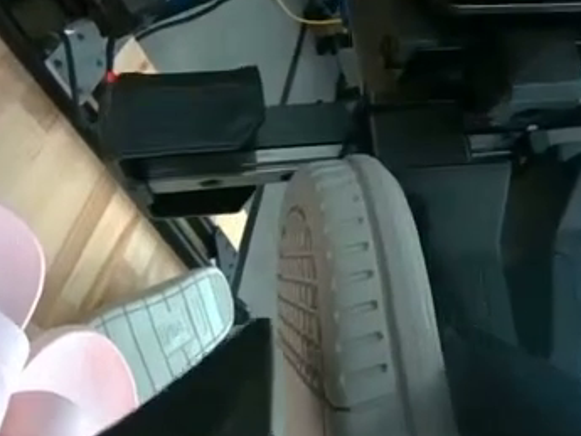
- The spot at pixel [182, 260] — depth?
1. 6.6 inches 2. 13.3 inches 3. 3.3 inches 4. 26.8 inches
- 4
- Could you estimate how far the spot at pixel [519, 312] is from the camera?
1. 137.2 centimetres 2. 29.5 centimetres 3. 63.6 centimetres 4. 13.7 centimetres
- 4
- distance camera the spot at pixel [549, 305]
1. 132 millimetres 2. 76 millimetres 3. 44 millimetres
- 1
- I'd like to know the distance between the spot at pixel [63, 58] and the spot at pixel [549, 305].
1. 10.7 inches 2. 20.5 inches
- 2
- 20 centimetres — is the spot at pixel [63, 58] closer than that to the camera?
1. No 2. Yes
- 1
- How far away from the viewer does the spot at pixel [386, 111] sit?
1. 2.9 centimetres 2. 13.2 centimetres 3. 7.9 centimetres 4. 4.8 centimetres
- 2
